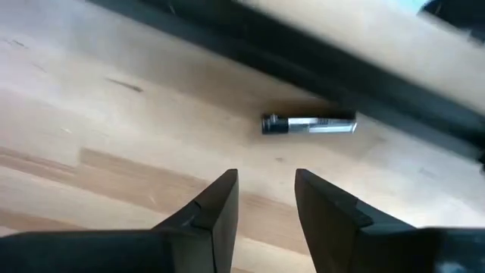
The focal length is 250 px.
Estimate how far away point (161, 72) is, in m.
0.107
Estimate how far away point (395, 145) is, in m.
0.125
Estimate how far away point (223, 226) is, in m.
0.068
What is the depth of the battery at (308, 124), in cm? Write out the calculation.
Actual size ~ 4.6 cm
Endpoints: (261, 124), (356, 124)
Size in the image = 356 - 261 = 95 px
Distance = focal length * actual size / size in the image = 250 * 4.6 / 95 = 12.1 cm
